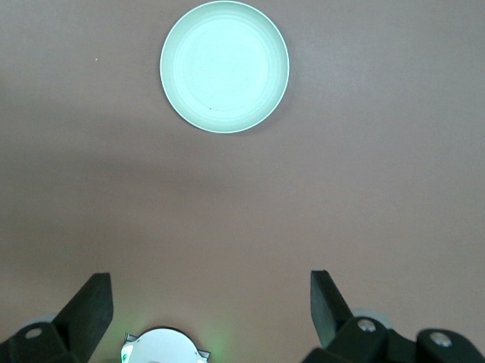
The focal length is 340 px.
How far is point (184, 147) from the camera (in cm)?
63.6
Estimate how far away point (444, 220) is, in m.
0.652
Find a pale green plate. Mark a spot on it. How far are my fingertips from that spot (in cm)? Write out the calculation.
Where the fingertips would meet: pixel (211, 278), depth ≈ 16.4 cm
Pale green plate: pixel (225, 67), depth ≈ 60.4 cm
Ahead = object depth − fingertip depth = 60.4 − 16.4 = 44.0 cm
Right of the fingertips ≈ -0.5 cm
Down from the fingertips ≈ -21.7 cm
Distance = √(ahead² + right² + down²) = √(44.0² + (-0.5)² + (-21.7)²) = 49.1 cm
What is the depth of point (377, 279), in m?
0.678
